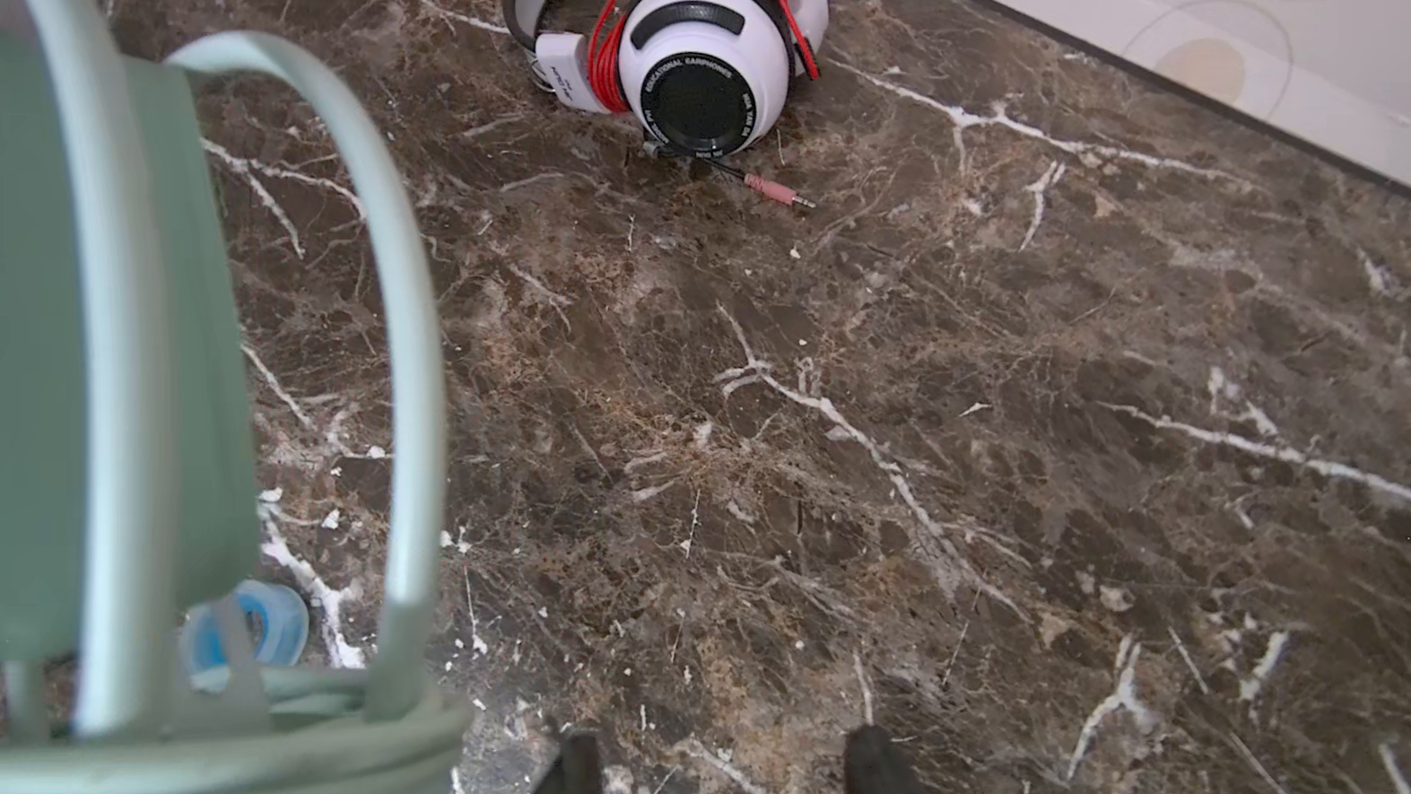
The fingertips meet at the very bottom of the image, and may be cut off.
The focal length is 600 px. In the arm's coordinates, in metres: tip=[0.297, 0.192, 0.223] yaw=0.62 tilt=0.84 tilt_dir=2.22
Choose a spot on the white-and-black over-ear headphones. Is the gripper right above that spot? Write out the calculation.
White-and-black over-ear headphones: at (718, 32)
Spot straight below the gripper: (734, 700)
Offset right in the image ~ -0.003 m
Offset up in the image ~ 0.299 m
Image right, in the arm's axes = (cos(yaw), sin(yaw)) = (cos(0.62), sin(0.62)) = (0.814, 0.581)
Image up, in the arm's axes = (-sin(yaw), cos(yaw)) = (-0.581, 0.814)
Move = offset right * image right + offset up * image up = -0.003 * (0.814, 0.581) + 0.299 * (-0.581, 0.814) = (-0.176, 0.242) m
Goal = tip + move = (0.297, 0.192) + (-0.176, 0.242) = (0.121, 0.434) m
Distance to move = sqrt((-0.176)**2 + 0.242**2) = 0.299 m
Lined up (within 0.02 m)? 0.299 >= 0.02, so no
